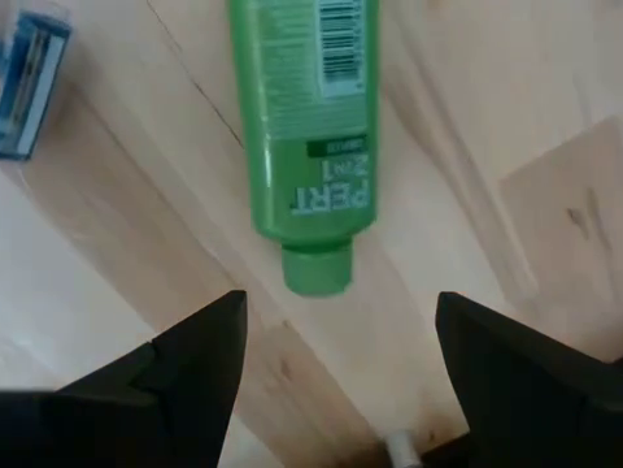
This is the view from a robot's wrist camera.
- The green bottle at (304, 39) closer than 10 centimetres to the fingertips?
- Yes
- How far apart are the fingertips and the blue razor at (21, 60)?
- 101 millimetres
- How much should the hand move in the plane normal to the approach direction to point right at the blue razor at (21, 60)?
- Left by 79 millimetres and up by 60 millimetres
